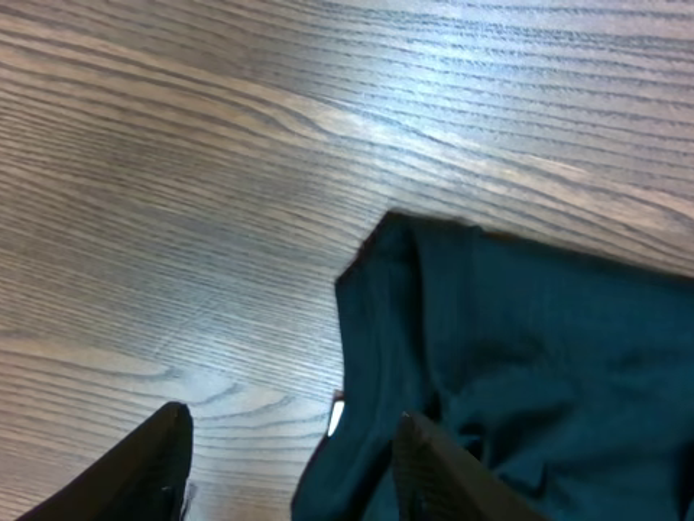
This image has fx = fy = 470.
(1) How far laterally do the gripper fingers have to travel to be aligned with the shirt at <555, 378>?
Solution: Compared with the fingertips, the shirt at <555, 378> sits off to the side by 5.8in right.
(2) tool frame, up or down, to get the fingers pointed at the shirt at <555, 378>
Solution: For pointing at the shirt at <555, 378>, the required vertical shift in the gripper frame is down.
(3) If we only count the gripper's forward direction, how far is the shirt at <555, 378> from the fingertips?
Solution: Along where the gripper points, the separation between its tips and the shirt at <555, 378> is 5.4in.
